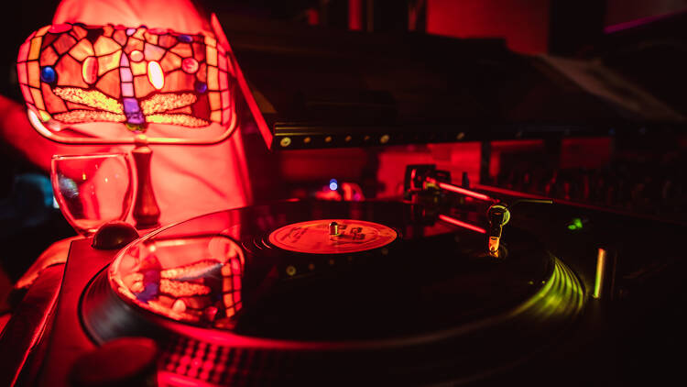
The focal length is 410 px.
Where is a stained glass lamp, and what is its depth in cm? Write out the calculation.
Location: (129, 92)
Endpoints: (17, 73), (234, 108)
Size in the image = sqrt((234 - 17)**2 + (108 - 73)**2) = 220 px
True size ~ 22.8 cm
Distance from the camera = focal length * true size / size in the image = 410 * 22.8 / 220 = 42.5 cm
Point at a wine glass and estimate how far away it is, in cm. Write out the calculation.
Location: (92, 189)
Endpoints: (50, 172), (130, 204)
Size in the image = sqrt((130 - 50)**2 + (204 - 172)**2) = 86 px
True size ~ 8.5 cm
Distance from the camera = focal length * true size / size in the image = 410 * 8.5 / 86 = 40.5 cm
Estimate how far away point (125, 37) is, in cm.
41.5
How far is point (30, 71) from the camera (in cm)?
39.6
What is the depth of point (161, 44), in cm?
42.6
